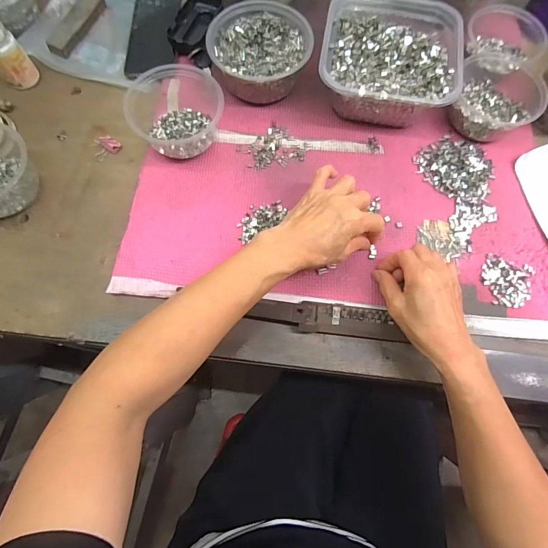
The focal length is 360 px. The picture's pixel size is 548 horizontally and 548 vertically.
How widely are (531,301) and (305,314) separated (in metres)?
0.265

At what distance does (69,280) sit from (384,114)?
0.442m

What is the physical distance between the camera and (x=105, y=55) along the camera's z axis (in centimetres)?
53.1

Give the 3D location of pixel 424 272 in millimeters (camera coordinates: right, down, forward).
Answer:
(148, -2, 349)

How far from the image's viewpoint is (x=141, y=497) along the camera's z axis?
32.15 inches

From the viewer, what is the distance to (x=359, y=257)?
43.0 centimetres

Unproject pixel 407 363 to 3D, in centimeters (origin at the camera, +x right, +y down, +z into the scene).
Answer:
(15.2, 10.1, 40.3)

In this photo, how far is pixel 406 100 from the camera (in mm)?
420

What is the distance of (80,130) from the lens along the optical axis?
1.621 feet

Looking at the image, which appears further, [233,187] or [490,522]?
[233,187]

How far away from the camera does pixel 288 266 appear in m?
0.347

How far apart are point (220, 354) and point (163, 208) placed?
194 millimetres

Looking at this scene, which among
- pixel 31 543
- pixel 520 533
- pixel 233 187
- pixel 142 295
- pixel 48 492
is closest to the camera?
pixel 31 543

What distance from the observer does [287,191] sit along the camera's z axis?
456mm

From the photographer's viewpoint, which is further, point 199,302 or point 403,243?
point 403,243

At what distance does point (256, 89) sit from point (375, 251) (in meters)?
0.261

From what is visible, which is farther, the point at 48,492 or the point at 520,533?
the point at 520,533

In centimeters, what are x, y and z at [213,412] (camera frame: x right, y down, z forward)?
(-17.2, 39.2, 102.3)

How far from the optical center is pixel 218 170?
0.466 meters

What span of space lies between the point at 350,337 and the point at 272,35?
41.8 cm

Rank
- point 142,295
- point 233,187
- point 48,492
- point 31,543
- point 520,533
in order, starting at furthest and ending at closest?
point 233,187
point 142,295
point 520,533
point 48,492
point 31,543

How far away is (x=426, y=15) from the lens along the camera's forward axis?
0.469 metres

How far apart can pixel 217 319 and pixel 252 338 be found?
10.7 cm
